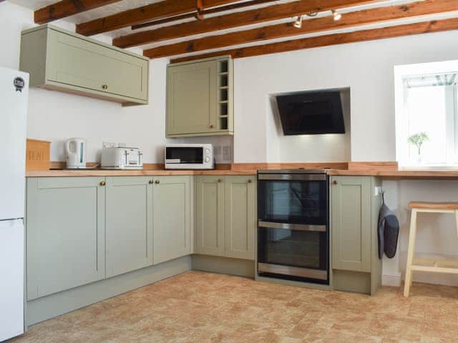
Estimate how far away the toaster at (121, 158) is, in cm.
344.3
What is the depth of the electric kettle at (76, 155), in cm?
318.4
